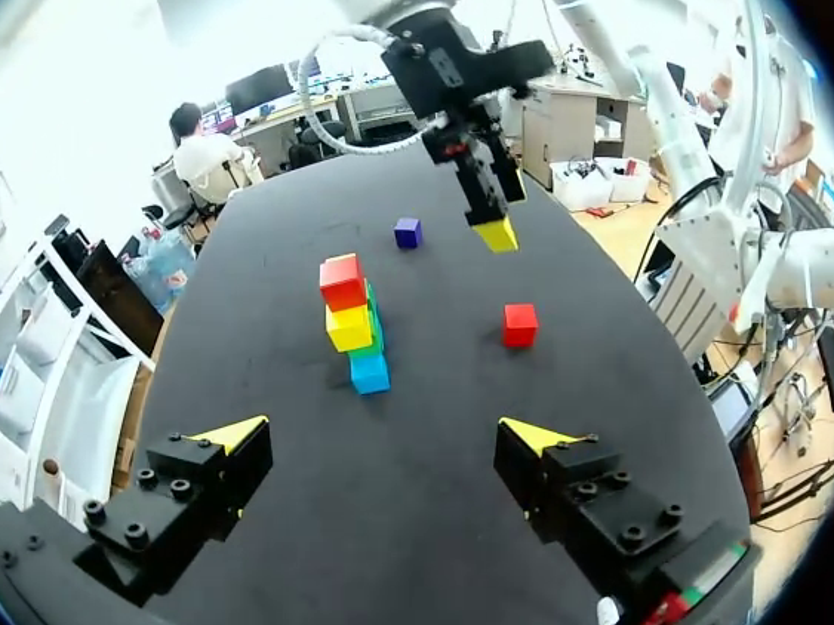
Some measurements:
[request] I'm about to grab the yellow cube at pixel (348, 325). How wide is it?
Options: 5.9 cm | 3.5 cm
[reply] 3.5 cm
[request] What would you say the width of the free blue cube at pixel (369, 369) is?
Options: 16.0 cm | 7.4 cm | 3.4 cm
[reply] 3.4 cm
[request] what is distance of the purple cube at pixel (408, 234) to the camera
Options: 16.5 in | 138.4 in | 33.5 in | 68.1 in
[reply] 16.5 in
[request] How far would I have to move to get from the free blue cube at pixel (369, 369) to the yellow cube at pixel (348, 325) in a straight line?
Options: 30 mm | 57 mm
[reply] 57 mm
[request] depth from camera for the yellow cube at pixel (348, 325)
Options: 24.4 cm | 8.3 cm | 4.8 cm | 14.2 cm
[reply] 24.4 cm
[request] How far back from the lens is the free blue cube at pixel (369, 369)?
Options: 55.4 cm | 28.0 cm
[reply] 28.0 cm
